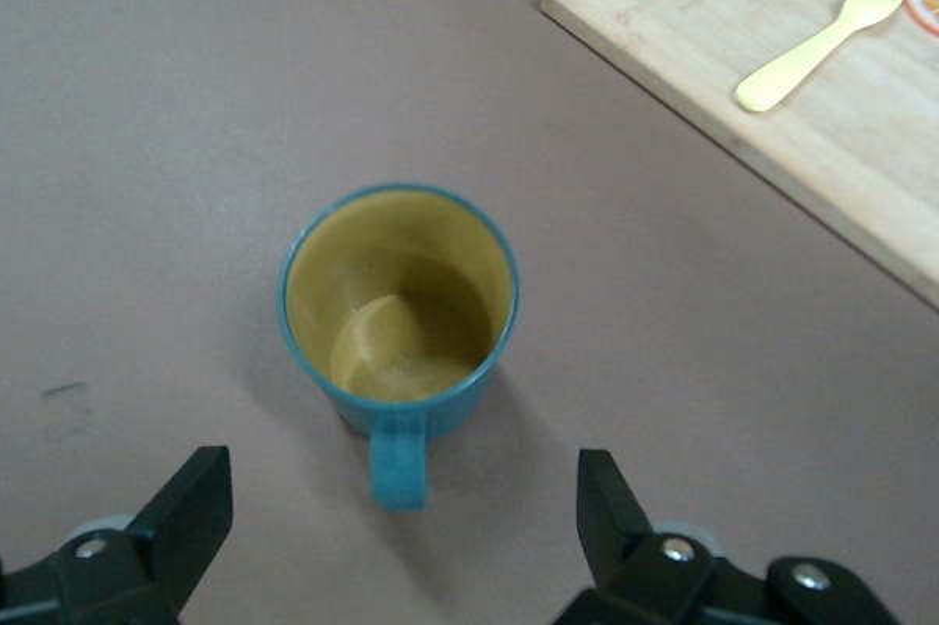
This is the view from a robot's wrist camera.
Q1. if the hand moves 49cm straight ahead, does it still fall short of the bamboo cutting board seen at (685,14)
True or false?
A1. False

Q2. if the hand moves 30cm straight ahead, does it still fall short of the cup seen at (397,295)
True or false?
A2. False

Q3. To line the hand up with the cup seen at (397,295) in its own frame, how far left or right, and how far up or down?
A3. Left by 12mm; up by 30mm

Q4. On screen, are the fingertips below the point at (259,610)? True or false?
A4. False

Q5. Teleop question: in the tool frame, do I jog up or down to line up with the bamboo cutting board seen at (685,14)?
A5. Up

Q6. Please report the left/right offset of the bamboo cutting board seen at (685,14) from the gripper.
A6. Right by 163mm

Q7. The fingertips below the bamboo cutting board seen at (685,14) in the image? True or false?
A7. True

